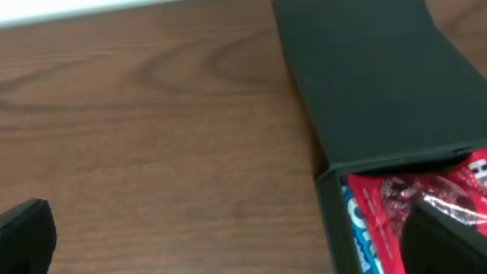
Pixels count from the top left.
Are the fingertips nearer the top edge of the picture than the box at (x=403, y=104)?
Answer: No.
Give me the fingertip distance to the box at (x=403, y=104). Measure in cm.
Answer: Roughly 35.3 cm.
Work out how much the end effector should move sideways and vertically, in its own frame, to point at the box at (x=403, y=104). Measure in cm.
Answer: 18.5 cm right; 11.8 cm down.
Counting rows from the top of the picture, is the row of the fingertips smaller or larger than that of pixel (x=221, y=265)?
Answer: Smaller.
